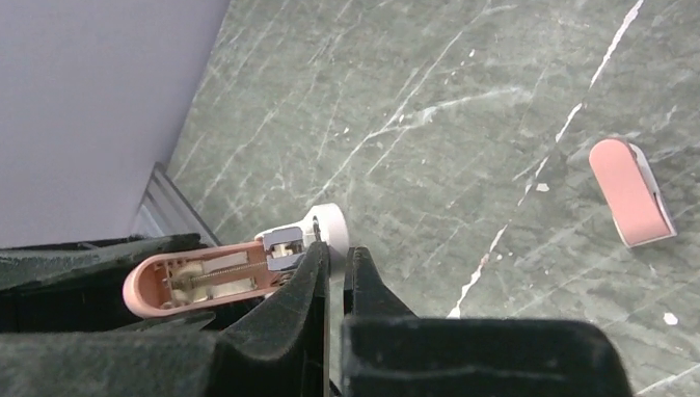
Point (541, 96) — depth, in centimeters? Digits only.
32.8
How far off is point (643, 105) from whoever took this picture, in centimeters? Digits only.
28.4
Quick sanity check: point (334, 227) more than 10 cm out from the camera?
yes
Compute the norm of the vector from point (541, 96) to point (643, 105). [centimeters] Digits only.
6.7
